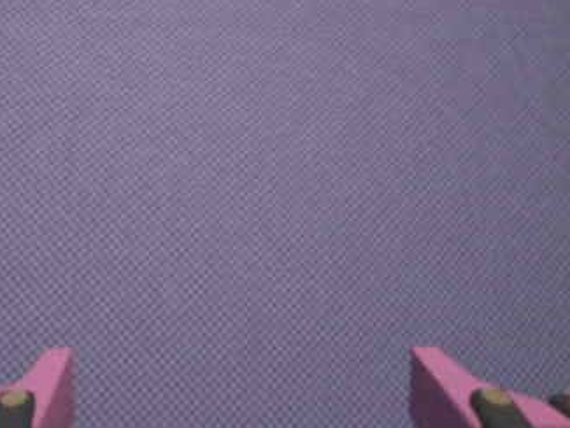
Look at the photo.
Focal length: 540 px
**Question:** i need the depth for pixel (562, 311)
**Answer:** 1202 millimetres

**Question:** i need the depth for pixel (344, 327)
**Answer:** 1052 millimetres

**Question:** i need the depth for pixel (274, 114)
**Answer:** 1063 millimetres

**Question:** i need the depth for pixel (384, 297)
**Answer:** 1086 millimetres

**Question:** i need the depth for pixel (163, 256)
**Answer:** 957 millimetres

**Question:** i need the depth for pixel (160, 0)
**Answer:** 1016 millimetres

